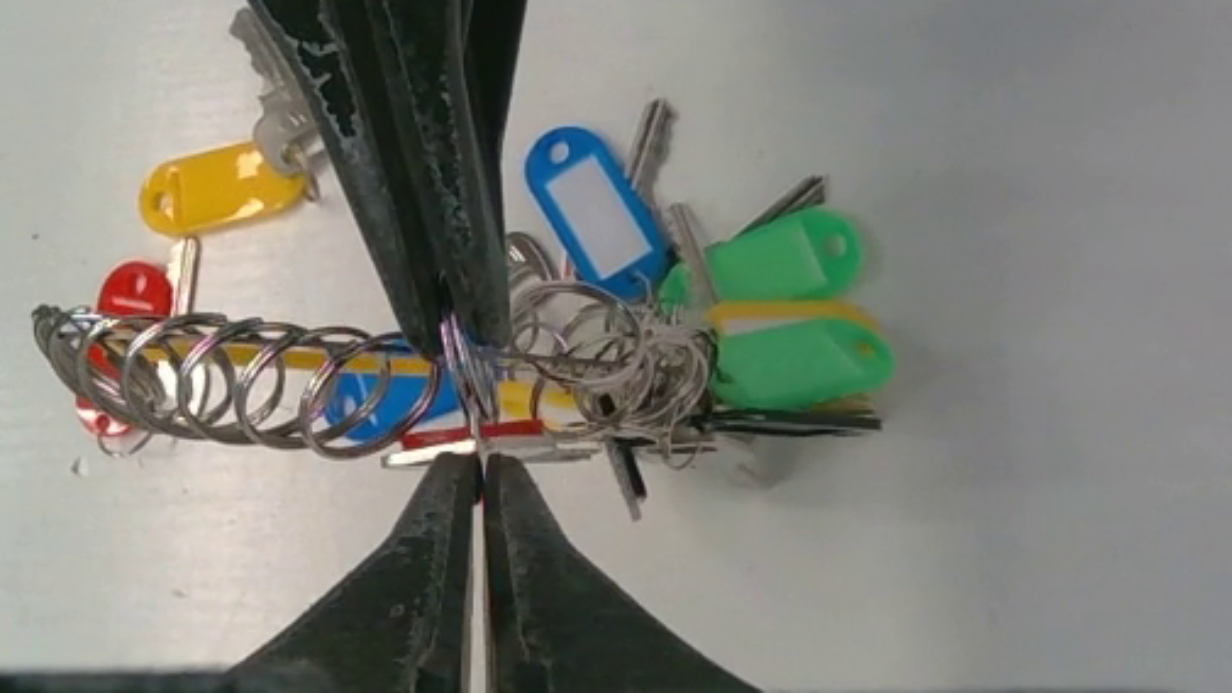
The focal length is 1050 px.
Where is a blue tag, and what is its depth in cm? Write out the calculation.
Location: (606, 225)
Endpoints: (552, 132), (642, 291)
Size in the image = √((642 − 552)² + (291 − 132)²) = 183 px
Real size ≈ 4.8 cm
Depth = focal length × real size / size in the image = 1050 × 4.8 / 183 = 27.5 cm
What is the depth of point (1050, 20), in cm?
25.1
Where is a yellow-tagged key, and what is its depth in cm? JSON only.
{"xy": [211, 189], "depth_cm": 28.7}
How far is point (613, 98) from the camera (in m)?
0.271
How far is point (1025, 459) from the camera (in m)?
0.242
